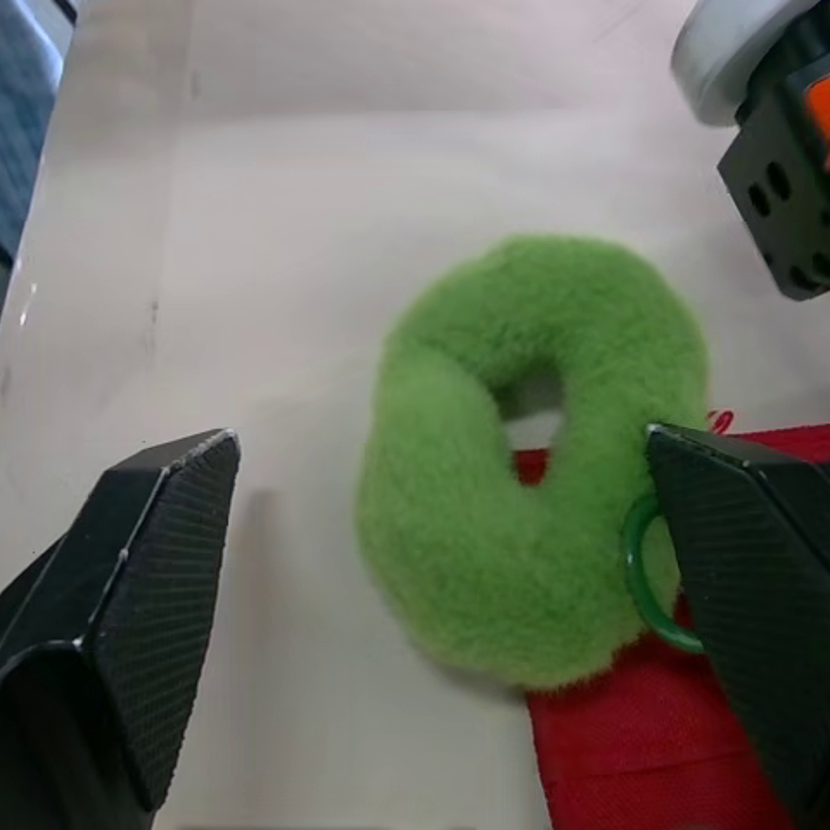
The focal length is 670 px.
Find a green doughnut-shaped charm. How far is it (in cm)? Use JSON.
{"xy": [498, 571], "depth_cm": 10.1}
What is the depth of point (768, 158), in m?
0.11
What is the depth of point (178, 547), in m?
0.07
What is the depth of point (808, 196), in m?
0.10
